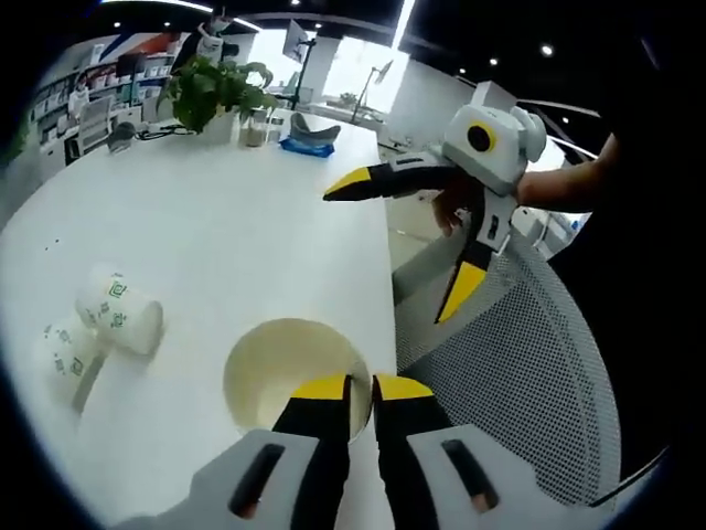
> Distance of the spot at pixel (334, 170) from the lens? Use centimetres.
Estimated at 60.9 cm.
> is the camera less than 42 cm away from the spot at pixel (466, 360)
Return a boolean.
True
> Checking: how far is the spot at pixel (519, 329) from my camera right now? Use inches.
I'd estimate 7.5 in.
